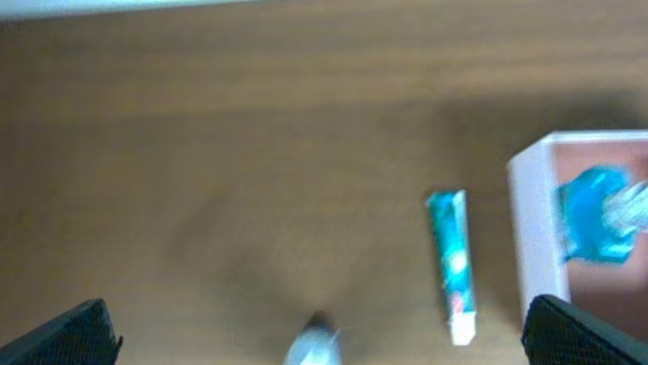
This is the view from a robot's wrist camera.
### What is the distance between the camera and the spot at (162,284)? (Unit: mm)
About 476 mm from the camera.

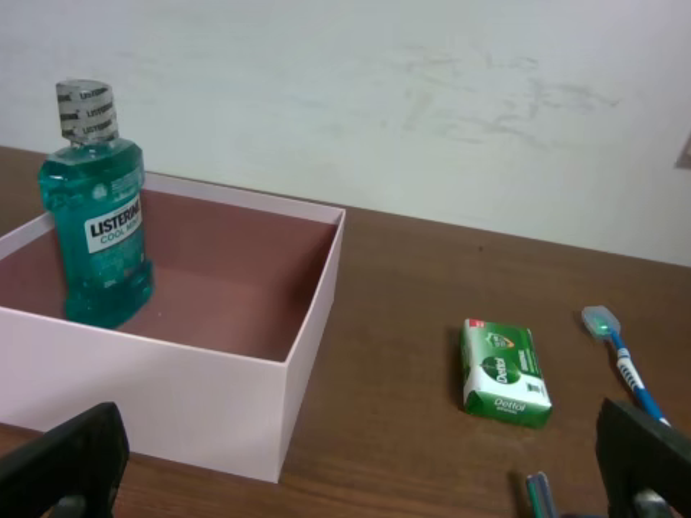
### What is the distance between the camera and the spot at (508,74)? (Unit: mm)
About 530 mm from the camera.

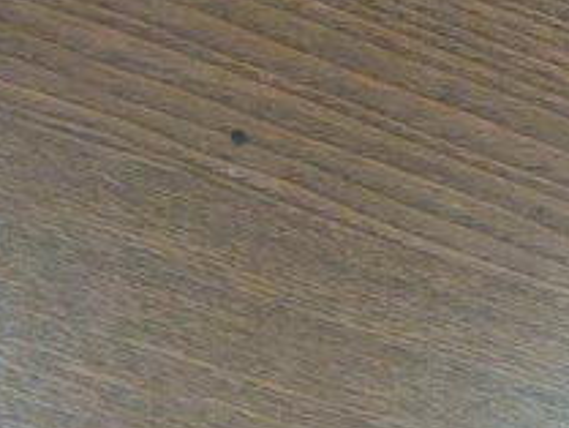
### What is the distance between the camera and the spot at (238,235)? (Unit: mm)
About 218 mm from the camera.

